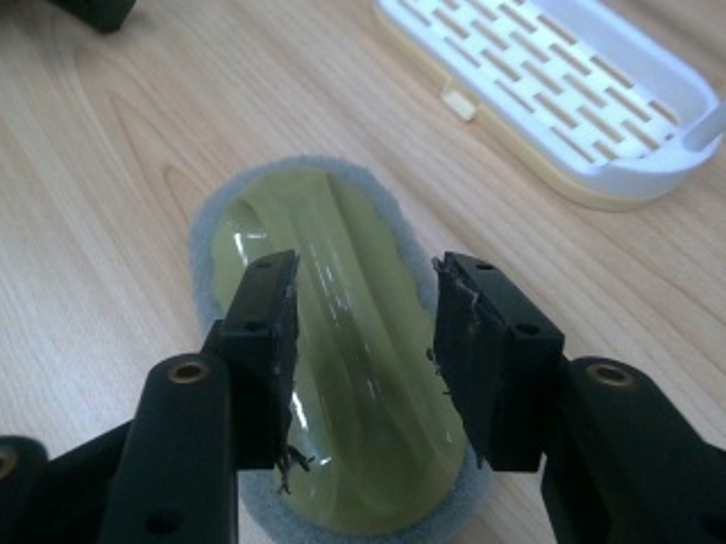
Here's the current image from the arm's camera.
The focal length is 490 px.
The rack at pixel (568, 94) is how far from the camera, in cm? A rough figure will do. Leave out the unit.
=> 22
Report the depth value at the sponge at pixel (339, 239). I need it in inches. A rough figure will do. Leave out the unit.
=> 6
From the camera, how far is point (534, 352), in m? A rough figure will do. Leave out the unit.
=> 0.08
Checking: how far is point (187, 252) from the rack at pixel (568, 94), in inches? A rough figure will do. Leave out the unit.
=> 7
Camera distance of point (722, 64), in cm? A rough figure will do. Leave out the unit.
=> 25
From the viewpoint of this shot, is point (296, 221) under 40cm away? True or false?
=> true
